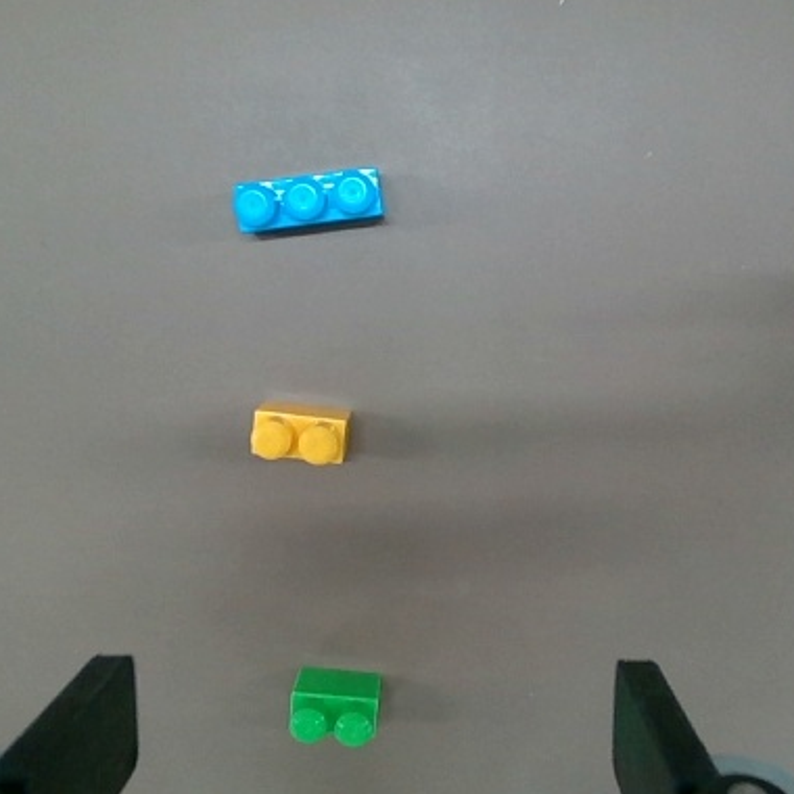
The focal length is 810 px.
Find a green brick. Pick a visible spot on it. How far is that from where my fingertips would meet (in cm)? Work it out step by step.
Where the fingertips would meet: pixel (379, 676), depth ≈ 16.4 cm
Green brick: pixel (335, 709), depth ≈ 57.7 cm
Forward = object depth - fingertip depth = 57.7 - 16.4 = 41.3 cm
Right of the fingertips ≈ -5.8 cm
Down from the fingertips ≈ 18.0 cm
Straight-line distance = sqrt(forward^2 + right^2 + down^2) = sqrt(41.3^2 + (-5.8)^2 + 18.0^2) = 45.4 cm
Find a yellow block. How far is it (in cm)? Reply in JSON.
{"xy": [301, 435], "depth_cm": 54.0}
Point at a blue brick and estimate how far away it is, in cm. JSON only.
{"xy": [308, 201], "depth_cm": 51.5}
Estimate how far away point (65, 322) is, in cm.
57.3
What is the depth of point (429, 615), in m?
0.608
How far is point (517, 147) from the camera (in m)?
0.559
